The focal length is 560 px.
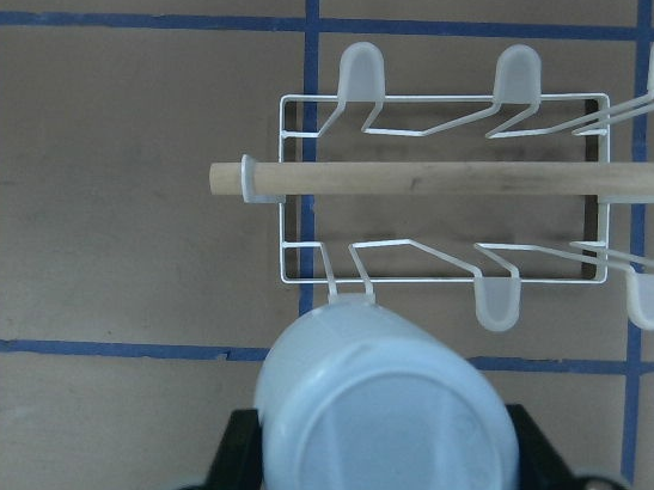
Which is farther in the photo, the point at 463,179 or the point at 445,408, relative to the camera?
the point at 463,179

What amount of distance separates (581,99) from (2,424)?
484mm

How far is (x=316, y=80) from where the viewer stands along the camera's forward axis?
39.5 cm

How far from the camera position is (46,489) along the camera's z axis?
1.377 feet

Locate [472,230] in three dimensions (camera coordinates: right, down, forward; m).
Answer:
(0.105, -0.011, 0.397)

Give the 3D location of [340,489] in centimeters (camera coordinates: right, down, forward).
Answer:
(0.3, 5.4, 12.3)

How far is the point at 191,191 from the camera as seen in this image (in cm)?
40.3

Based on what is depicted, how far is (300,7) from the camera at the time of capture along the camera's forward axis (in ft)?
1.286

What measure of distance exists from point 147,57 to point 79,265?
159 mm

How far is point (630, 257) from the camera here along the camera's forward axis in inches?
15.47

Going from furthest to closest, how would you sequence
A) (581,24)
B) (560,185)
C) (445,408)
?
(581,24) → (560,185) → (445,408)

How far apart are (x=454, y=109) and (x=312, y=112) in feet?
0.332

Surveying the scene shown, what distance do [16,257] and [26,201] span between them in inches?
1.65

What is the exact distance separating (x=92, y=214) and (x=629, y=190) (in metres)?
0.345

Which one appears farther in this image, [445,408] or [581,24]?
[581,24]

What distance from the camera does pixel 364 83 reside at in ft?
0.786

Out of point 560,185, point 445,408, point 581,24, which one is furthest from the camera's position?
point 581,24

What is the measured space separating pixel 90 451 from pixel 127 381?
0.196 feet

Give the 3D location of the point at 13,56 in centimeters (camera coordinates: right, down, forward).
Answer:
(-22.6, -13.6, 40.1)

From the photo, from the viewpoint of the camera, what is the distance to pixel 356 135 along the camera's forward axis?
0.395 m

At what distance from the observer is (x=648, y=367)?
400mm

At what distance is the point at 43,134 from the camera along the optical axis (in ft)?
1.324

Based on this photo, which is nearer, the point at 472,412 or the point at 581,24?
the point at 472,412
